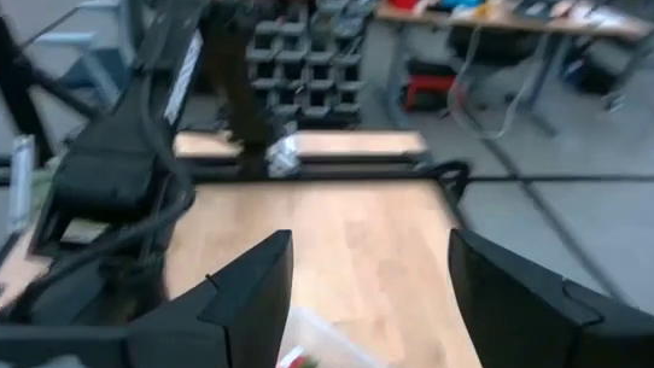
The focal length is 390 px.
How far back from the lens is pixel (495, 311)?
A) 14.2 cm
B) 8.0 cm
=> B
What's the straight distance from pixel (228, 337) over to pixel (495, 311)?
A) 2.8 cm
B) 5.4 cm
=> B
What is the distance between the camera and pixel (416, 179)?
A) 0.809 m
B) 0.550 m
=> A
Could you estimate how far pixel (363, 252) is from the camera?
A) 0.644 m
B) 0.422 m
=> A
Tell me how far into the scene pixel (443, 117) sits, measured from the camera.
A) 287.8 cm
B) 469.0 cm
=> A
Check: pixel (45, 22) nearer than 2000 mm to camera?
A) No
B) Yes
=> A
